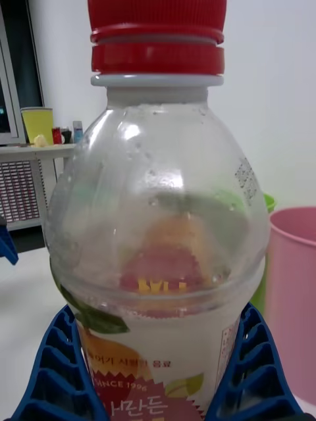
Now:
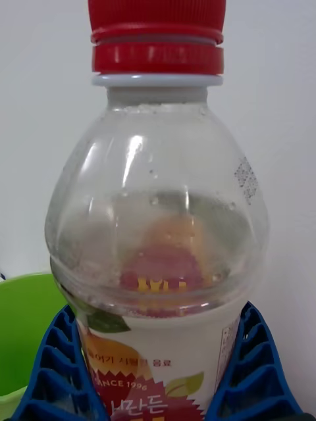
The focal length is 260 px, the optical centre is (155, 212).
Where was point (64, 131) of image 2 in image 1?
[249, 107]
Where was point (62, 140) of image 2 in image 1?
[246, 112]
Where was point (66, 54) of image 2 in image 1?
[261, 57]
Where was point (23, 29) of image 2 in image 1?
[231, 48]
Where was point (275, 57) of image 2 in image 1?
out of view
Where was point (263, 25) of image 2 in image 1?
out of view
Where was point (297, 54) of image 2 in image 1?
out of view
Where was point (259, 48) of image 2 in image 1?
out of view
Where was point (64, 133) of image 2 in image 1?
[249, 107]
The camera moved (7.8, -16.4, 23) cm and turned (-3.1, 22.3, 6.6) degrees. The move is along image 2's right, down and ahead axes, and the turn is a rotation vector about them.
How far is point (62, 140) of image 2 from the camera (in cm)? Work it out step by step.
Match in image 1: (246, 112)
Lens distortion: small
With the camera's turn undone = (246, 112) rotated by (3.1, -22.3, -6.6) degrees = (130, 97)
Disparity in x = 130 - 62 = 68 px
Pixels from centre = 130 - 155 = -25 px
Depth = (focal length * move right - pixels from centre * move ahead) / disparity = (260 * 7.8 - (-25) * 23) / 68 = (2028 - (-575)) / 68 = 2603 / 68 = 38.3 cm
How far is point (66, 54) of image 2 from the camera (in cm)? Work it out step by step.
Match in image 1: (261, 57)
Lens distortion: too large to triangulate
Estimated depth ~ 32.1 cm
